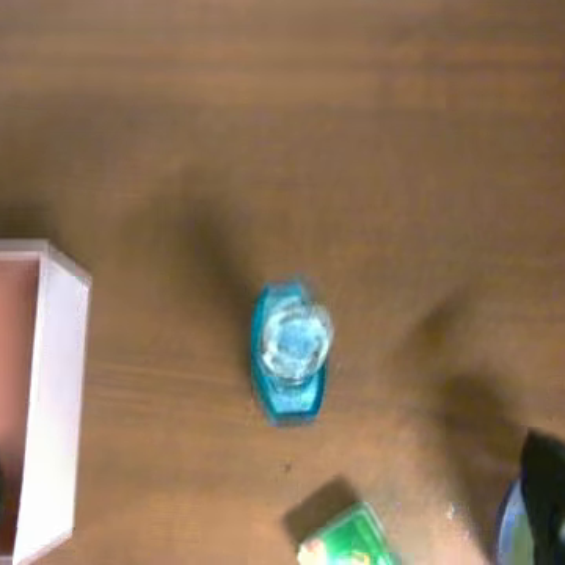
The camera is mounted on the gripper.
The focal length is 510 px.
Question: The small blue bottle at [291, 324] within 0.2m of the fingers' ends? Answer in JSON.
Answer: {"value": true}

